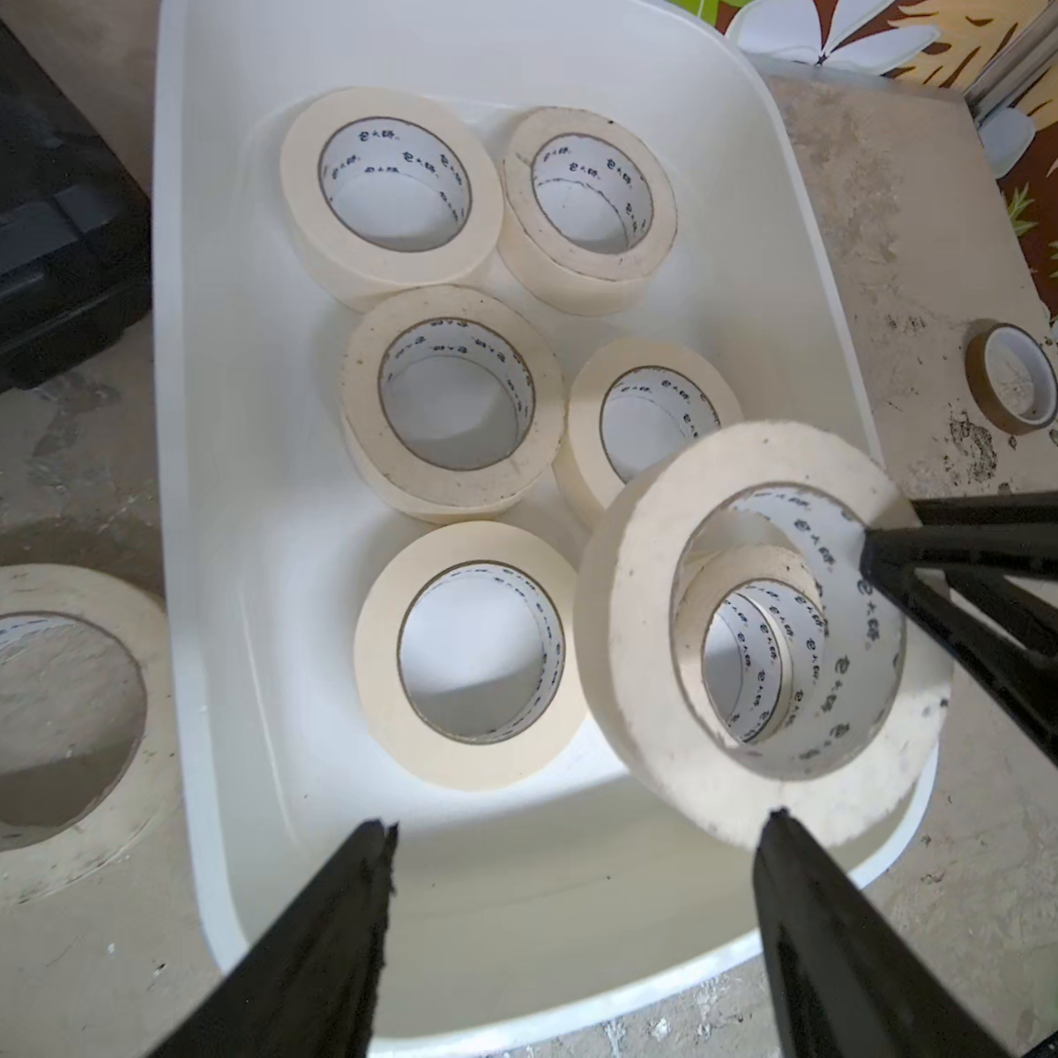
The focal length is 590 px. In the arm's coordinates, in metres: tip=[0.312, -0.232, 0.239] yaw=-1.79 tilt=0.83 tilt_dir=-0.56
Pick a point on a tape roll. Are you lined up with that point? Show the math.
Tape roll: pixel (391, 178)
Spot straight below the gripper: (444, 766)
Offset right in the image ≈ -0.048 m
Offset up in the image ≈ 0.314 m
Image right, in the arm's axes = (cos(yaw), sin(yaw)) = (cos(-1.79), sin(-1.79)) = (-0.217, -0.976)
Image up, in the arm's axes = (-sin(yaw), cos(yaw)) = (0.976, -0.217)
Move = offset right × image right + offset up × image up = -0.048 × (-0.217, -0.976) + 0.314 × (0.976, -0.217) = (0.317, -0.021) m
Target = tip + move = (0.312, -0.232) + (0.317, -0.021) = (0.629, -0.253) m
Length of the move = √(0.317² + (-0.021)²) = 0.318 m
Lined up (within 0.02 m)? 0.318 ≥ 0.02, so no
